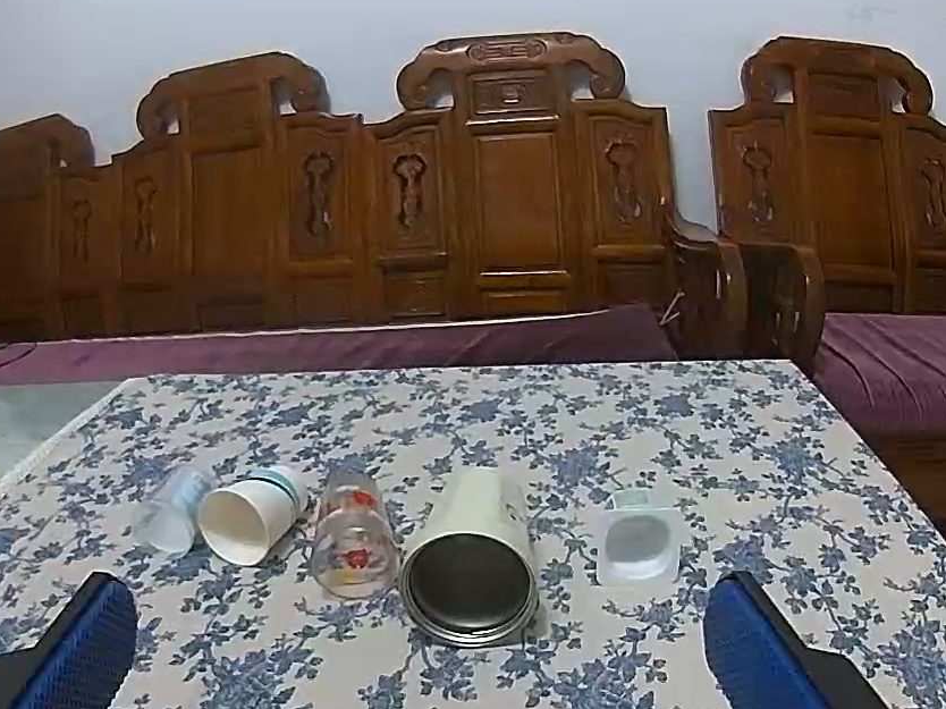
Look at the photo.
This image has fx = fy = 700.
What is the length of the white paper cup at <245, 515> at its widest or tallest, whichever is longer in cm? Format: JSON
Answer: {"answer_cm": 9.8}
In this image, is the white paper cup at <245, 515> narrower than 3 cm? Format: JSON
Answer: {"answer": false}
Say the depth of the white paper cup at <245, 515>. [cm] Format: JSON
Answer: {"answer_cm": 55.1}
